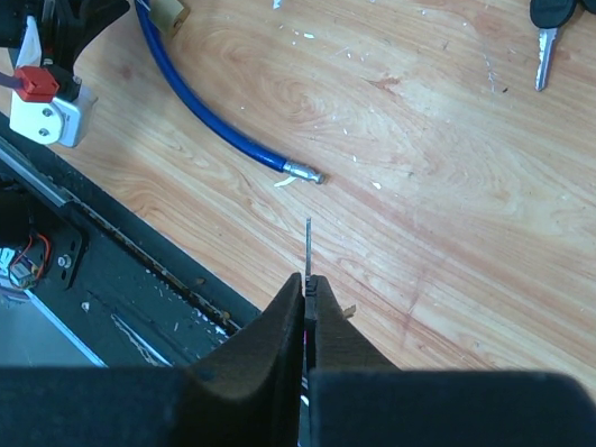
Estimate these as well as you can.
| the spot at pixel <422, 412> distance from lens | 3.2 cm |
| the spot at pixel <34, 146> distance from lens | 56.0 cm |
| the spot at pixel <162, 29> distance from lens | 43.4 cm |
| the spot at pixel <496, 227> distance from lens | 30.1 cm |
| the spot at pixel <502, 203> distance from lens | 29.9 cm |
| the spot at pixel <497, 190> distance from lens | 30.0 cm |
| depth to the spot at pixel <494, 208> | 30.2 cm |
